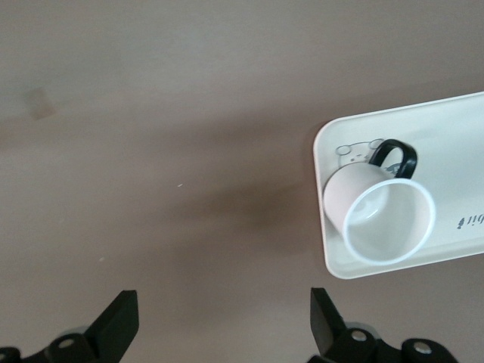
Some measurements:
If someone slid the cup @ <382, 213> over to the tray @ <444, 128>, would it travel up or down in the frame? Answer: up
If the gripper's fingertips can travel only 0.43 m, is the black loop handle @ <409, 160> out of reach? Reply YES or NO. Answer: NO
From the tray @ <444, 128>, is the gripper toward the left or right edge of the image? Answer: left
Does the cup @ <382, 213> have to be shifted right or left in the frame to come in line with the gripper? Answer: left
